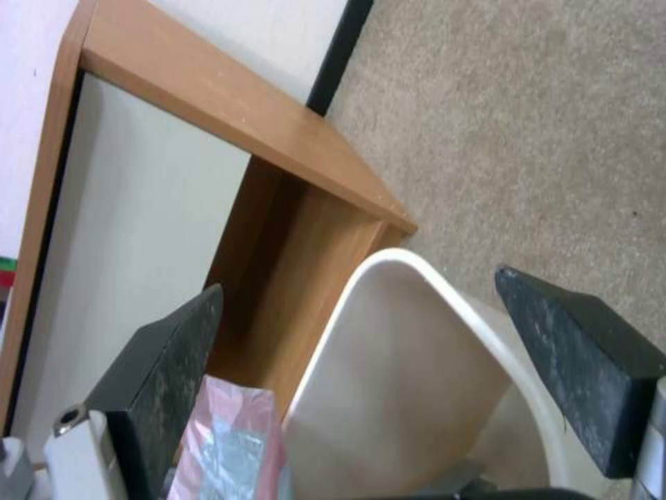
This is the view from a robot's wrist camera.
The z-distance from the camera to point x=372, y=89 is 0.676 m.
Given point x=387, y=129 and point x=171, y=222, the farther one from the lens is point x=387, y=129.
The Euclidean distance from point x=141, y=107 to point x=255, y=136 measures 0.109 m.
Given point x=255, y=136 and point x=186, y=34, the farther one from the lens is point x=186, y=34.
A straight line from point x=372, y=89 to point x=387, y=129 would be 0.097 m long.
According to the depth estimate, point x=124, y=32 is 0.355 m from the camera.
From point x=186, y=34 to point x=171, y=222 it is 0.294 m.
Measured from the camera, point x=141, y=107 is 0.301 m away.
